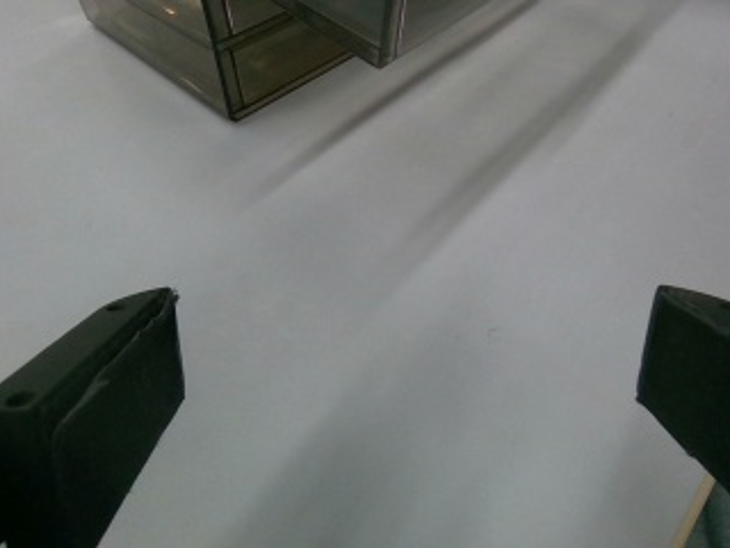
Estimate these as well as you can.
From the camera, how far is the box located at x=245, y=51? [centimeters]
Answer: 21.2
From the camera, how far is point x=233, y=49? [centimeters]
Answer: 20.6
From the camera, how far is point x=448, y=197? [centimeters]
Answer: 20.7
From the camera, how far is point x=642, y=243? [centimeters]
Answer: 19.5
From the camera, how far is point x=126, y=352? [centimeters]
Answer: 7.2
From the camera, how far is point x=108, y=28? [centimeters]
Answer: 26.2
Tell me the distance from the viewpoint to point x=450, y=373. [centimeters]
Answer: 16.2
